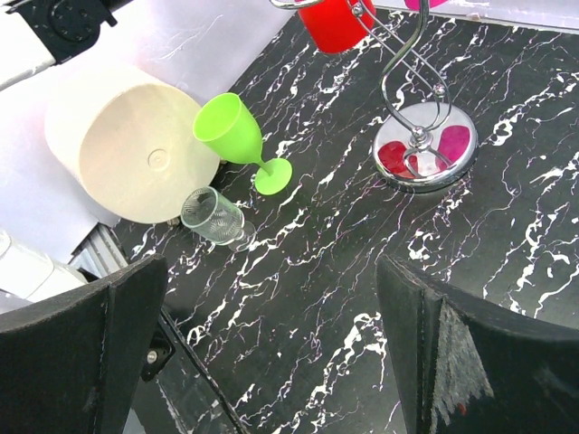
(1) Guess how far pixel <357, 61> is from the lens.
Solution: Approximately 66.3 cm.
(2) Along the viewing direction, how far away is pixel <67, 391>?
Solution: Approximately 7.8 cm.
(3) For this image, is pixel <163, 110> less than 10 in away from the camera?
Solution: No.
